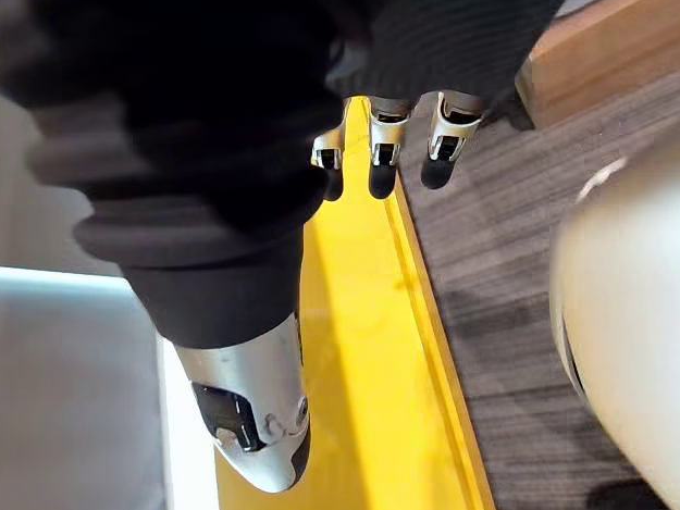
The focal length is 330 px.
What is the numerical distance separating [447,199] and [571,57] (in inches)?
10.91

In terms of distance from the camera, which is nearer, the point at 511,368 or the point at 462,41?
the point at 462,41

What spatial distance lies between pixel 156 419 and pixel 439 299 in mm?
810

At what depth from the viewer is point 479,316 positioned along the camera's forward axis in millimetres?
582

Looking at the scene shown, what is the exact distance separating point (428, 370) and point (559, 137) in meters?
0.467

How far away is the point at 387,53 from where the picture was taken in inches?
2.62

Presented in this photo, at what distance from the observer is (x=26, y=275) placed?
2.399ft

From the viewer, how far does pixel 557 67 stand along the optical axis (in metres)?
0.451

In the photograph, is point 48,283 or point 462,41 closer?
point 462,41

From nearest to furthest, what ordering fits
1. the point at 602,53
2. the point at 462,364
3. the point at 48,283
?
the point at 602,53
the point at 462,364
the point at 48,283

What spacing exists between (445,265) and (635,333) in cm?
52.1

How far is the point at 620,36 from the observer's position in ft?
1.391

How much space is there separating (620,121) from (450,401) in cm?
52.0

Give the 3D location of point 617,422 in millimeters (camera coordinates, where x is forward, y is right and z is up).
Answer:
(132, 112, -68)

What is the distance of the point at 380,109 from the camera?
142mm

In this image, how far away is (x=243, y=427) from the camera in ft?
0.243

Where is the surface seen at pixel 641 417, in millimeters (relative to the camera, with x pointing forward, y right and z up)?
(119, 111, -60)

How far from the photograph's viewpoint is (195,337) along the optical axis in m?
0.063

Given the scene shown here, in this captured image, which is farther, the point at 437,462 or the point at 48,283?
the point at 48,283

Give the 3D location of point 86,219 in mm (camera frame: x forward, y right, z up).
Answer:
(54, -42, 6)

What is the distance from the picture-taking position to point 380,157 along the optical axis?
174mm

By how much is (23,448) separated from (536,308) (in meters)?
1.006

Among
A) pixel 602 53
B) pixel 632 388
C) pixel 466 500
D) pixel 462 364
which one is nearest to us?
pixel 632 388
